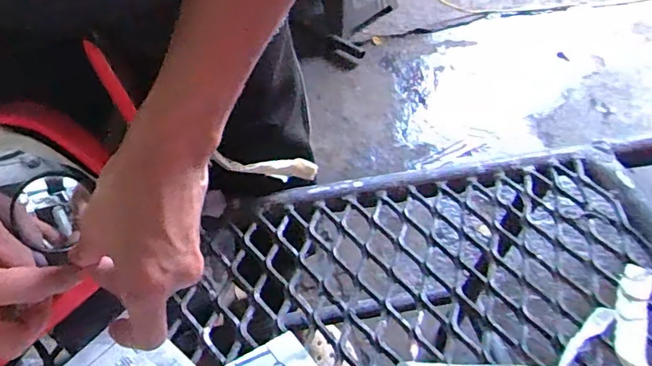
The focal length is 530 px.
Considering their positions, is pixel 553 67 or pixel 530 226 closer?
pixel 530 226

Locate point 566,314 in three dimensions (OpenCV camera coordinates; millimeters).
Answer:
(172, 95, 401)

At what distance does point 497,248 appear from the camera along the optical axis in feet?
1.440

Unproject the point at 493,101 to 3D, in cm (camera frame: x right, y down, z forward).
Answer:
(41.0, -20.1, 135.6)

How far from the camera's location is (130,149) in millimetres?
264

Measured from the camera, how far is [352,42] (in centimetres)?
145.8

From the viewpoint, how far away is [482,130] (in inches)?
50.44

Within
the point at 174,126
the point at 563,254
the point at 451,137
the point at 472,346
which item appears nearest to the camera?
the point at 174,126

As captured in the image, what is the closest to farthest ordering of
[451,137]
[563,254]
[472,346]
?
[472,346], [563,254], [451,137]

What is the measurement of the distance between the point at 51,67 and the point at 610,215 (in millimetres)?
440

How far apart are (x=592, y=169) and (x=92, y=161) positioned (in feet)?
1.376

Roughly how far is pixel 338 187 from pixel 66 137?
0.762ft

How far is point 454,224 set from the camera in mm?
452

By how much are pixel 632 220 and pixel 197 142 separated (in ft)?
1.190

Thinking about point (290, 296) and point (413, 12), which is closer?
point (290, 296)

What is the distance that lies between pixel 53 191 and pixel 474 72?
1.277 m

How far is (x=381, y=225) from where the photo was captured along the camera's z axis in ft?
1.472

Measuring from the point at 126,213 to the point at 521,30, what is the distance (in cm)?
156.3

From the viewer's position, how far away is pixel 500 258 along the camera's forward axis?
432 millimetres

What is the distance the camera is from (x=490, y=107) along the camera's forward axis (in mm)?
1344

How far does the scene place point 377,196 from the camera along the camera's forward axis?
0.466 m

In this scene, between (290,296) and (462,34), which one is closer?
(290,296)

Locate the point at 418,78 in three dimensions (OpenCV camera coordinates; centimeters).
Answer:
(23.7, -27.1, 139.5)
